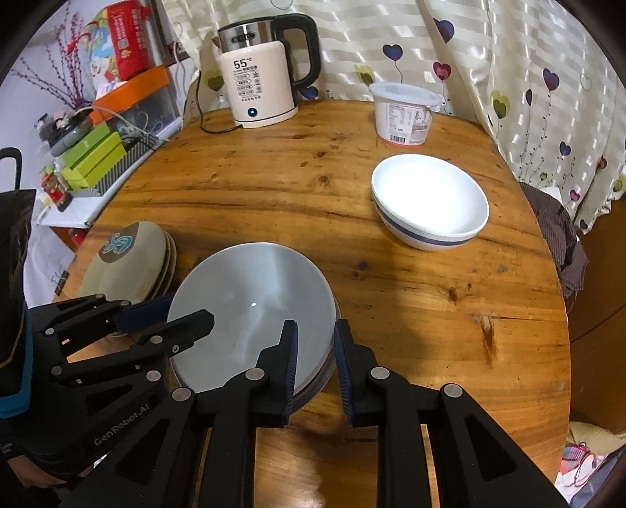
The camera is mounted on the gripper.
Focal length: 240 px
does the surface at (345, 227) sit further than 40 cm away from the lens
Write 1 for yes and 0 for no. 0
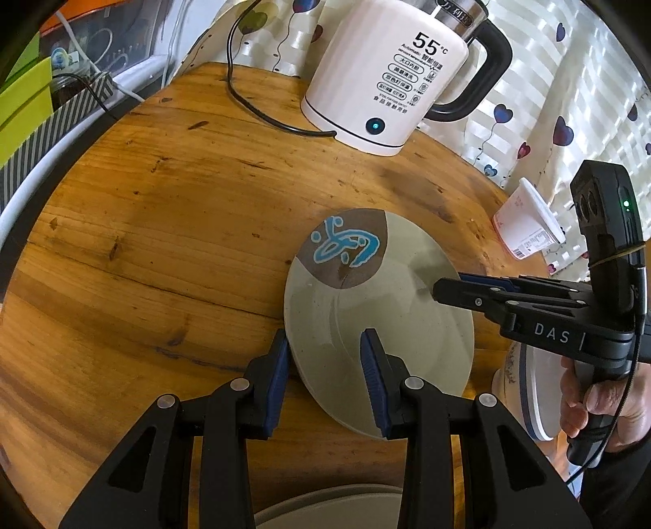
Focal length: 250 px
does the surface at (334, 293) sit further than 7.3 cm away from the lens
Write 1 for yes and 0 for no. 1
